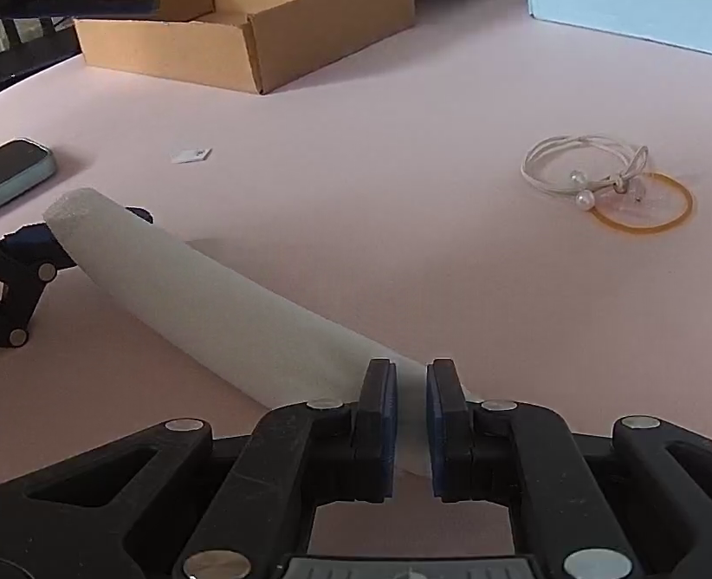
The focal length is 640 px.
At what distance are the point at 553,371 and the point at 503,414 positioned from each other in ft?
0.290

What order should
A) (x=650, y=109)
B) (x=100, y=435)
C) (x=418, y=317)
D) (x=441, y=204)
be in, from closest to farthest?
(x=100, y=435), (x=418, y=317), (x=441, y=204), (x=650, y=109)

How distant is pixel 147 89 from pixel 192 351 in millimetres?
324

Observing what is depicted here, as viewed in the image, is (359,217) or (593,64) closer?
(359,217)

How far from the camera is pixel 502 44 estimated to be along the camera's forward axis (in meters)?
0.411

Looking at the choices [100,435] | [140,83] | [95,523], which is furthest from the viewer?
[140,83]

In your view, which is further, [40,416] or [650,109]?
[650,109]

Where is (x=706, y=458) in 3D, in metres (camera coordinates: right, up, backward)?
(0.044, -0.023, -0.072)

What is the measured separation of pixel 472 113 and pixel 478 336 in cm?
16.9

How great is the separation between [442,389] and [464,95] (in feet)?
0.883

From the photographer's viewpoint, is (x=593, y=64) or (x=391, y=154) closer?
(x=391, y=154)

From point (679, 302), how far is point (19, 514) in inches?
7.40

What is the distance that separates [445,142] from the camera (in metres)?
0.301

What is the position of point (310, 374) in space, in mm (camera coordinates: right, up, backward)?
(-11, -21, -161)

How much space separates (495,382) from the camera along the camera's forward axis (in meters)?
0.178

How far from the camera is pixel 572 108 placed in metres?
0.312

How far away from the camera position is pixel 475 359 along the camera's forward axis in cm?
18.7

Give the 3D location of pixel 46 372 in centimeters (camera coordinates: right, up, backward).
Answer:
(-11.0, -3.1, -21.1)

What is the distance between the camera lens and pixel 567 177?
258 millimetres

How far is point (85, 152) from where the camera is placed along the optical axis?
1.217 ft

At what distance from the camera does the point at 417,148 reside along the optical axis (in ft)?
0.987

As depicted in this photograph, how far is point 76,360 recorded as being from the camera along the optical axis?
0.214 m

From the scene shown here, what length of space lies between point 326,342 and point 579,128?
192 millimetres
